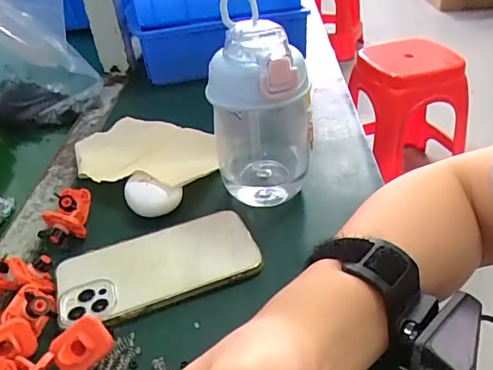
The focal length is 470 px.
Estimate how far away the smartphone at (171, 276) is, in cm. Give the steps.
Edges: (57, 302), (255, 241)
True span parallel to the image plane ~ 15.4 cm
Span in pixels = sqrt((255 - 57)**2 + (302 - 241)**2) = 207 px
Distance = focal length * true span / span in pixels = 470 * 15.4 / 207 = 35.0 cm
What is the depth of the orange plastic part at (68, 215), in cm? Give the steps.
Edges: (64, 189), (64, 241)
True span parallel to the image plane ~ 4.4 cm
Span in pixels = 241 - 189 = 52 px
Distance = focal length * true span / span in pixels = 470 * 4.4 / 52 = 39.8 cm
